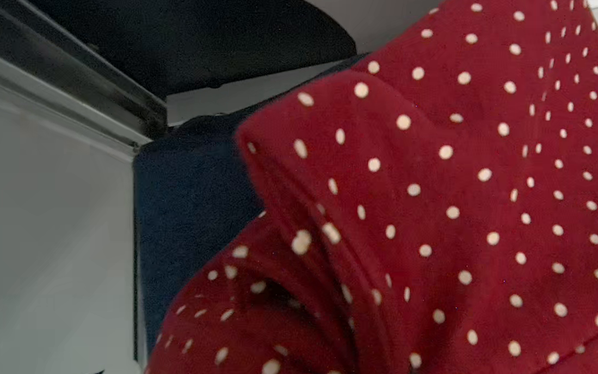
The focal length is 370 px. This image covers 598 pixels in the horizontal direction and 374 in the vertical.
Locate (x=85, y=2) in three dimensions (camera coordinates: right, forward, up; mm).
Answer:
(-100, 193, 83)

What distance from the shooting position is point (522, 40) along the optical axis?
11.9 centimetres

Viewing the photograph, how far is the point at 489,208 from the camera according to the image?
0.365 feet

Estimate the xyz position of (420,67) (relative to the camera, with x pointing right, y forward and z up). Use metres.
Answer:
(0.041, 0.114, 0.037)

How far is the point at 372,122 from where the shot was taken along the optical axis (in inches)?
4.01

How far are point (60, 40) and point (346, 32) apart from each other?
151 mm

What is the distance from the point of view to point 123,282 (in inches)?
10.04

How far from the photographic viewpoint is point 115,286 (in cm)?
24.9

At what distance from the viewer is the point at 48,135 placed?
0.728 ft

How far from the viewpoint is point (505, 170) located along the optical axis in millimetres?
113

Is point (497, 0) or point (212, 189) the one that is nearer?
point (497, 0)

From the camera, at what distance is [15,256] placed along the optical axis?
0.641 ft

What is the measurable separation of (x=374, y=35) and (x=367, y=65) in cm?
12.4

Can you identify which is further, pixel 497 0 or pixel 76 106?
pixel 76 106

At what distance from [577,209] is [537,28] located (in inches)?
2.57

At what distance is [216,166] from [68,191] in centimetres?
10.9

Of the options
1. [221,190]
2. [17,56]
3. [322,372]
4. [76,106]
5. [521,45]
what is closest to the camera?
[322,372]

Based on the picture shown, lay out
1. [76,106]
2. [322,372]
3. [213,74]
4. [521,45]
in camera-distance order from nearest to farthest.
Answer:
[322,372] < [521,45] < [76,106] < [213,74]

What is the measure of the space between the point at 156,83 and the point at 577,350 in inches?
10.35

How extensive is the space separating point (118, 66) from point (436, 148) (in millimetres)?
207

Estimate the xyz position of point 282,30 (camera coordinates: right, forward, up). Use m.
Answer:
(-0.008, 0.216, 0.086)

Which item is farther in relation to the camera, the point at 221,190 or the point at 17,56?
the point at 17,56

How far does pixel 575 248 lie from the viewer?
11.6cm
